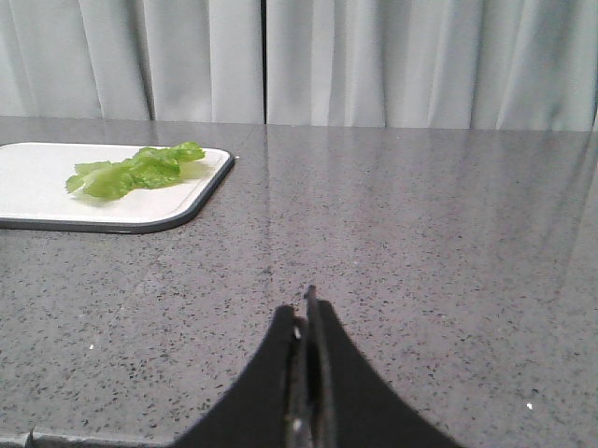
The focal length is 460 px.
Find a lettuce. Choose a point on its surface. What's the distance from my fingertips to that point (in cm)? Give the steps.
Where the fingertips would meet: pixel (307, 339), depth ≈ 11.7 cm
Lettuce: pixel (154, 168), depth ≈ 47.6 cm
Ahead = object depth - fingertip depth = 47.6 - 11.7 = 35.9 cm
Right of the fingertips ≈ -14.9 cm
Down from the fingertips ≈ -7.8 cm
Distance = sqrt(ahead^2 + right^2 + down^2) = sqrt(35.9^2 + (-14.9)^2 + (-7.8)^2) = 39.6 cm
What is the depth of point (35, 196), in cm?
44.4
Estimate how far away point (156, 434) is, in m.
0.202
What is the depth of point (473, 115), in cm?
74.2
